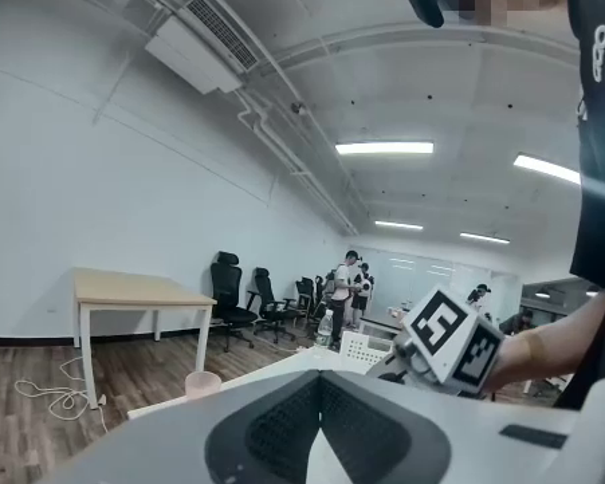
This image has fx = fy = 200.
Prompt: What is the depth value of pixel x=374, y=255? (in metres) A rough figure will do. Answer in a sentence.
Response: Judging by eye, pixel x=374, y=255 is 5.6 metres from the camera.

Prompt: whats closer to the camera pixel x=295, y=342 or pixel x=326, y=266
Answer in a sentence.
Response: When pixel x=295, y=342 and pixel x=326, y=266 are compared by distance to the camera, the closer is pixel x=295, y=342.

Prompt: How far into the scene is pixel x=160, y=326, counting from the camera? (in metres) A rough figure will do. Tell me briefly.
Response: Pixel x=160, y=326 appears at a camera distance of 1.9 metres.

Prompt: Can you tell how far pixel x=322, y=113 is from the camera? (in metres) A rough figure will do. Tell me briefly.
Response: In camera coordinates, pixel x=322, y=113 has a depth of 3.1 metres.

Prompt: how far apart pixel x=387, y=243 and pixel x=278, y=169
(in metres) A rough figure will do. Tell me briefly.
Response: The estimated distance from pixel x=278, y=169 to pixel x=387, y=243 is 3.7 metres.

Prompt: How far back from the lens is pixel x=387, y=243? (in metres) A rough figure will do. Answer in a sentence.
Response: From the viewpoint of this photo, pixel x=387, y=243 is 5.6 metres away.

